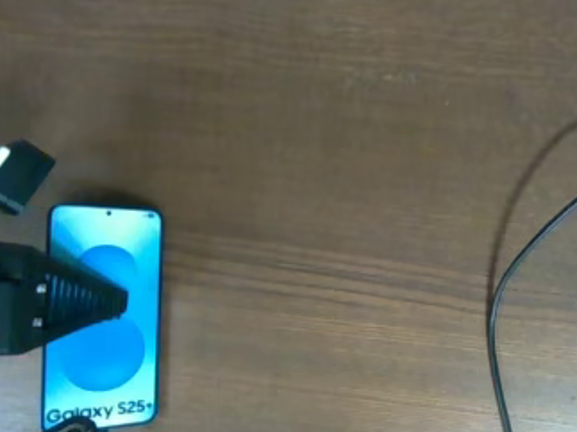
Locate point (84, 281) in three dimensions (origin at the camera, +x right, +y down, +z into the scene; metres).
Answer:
(-0.130, 0.043, 0.403)

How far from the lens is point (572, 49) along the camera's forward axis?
40.5 cm

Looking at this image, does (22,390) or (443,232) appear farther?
(22,390)

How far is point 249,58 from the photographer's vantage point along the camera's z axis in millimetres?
455

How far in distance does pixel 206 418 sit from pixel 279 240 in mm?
145

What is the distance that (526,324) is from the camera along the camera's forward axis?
39.9cm

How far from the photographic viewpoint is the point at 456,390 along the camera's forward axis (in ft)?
1.333

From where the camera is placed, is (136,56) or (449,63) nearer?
(449,63)

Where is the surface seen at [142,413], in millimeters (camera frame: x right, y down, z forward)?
(-105, 145, 442)

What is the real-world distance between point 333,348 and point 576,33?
0.971ft

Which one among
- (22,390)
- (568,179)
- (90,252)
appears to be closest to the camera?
(568,179)

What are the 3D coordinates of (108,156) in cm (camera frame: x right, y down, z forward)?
(-13.4, -4.5, 47.2)

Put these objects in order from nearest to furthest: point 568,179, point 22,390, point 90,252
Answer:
point 568,179 < point 90,252 < point 22,390

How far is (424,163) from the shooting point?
1.384 ft

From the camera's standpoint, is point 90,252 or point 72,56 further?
point 72,56

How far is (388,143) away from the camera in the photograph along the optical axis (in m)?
0.428

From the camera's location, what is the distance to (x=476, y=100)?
16.42 inches

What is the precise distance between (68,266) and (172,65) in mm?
171

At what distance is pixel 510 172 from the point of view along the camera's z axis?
40.8 centimetres

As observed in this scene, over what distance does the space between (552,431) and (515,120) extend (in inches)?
9.05

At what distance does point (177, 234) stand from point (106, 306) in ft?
0.244

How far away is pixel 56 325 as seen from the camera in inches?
15.37

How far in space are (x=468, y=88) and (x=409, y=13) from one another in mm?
72
